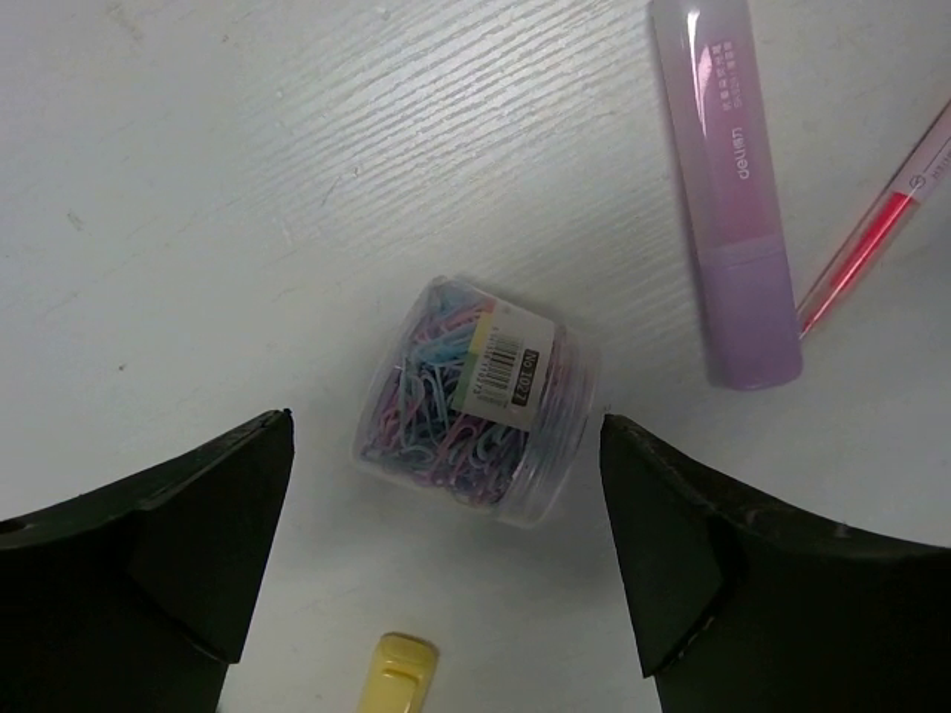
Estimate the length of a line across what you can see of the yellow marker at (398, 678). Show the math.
Real size: about 2.4 cm
Endpoints: (368, 669), (428, 687)
Apparent size = sqrt((428 - 368)^2 + (687 - 669)^2) = 63 px
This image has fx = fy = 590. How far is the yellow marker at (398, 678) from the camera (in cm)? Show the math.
Depth = focal length * real size / apparent size = 590 * 2.4 / 63 = 22.5 cm
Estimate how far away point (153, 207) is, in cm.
18.9
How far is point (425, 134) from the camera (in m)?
0.18
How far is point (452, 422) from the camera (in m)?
0.14
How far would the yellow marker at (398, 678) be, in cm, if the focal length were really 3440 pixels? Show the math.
Depth = focal length * real size / apparent size = 3440 * 2.4 / 63 = 131.0 cm
